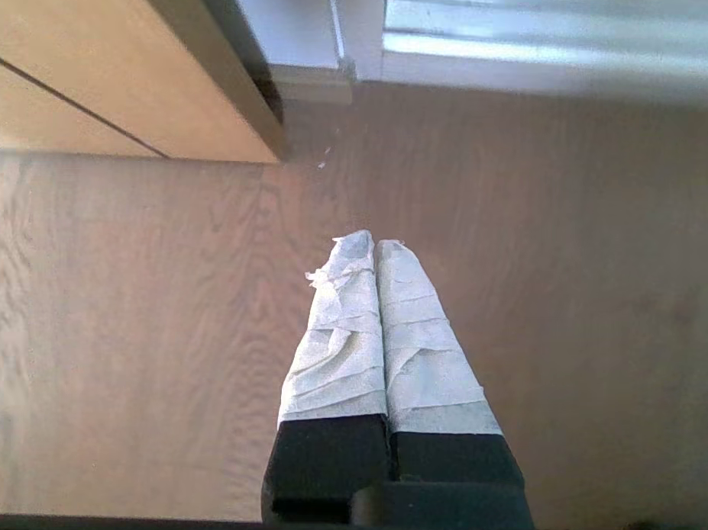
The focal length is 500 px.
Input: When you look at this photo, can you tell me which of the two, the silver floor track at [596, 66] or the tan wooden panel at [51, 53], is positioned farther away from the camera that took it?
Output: silver floor track
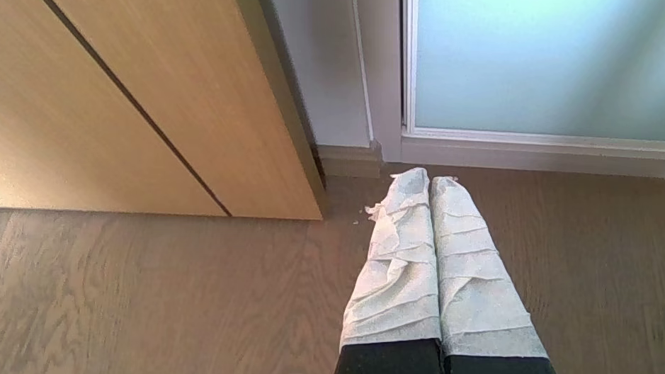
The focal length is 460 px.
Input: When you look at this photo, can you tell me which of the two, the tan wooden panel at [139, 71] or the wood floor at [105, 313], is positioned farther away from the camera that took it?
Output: wood floor
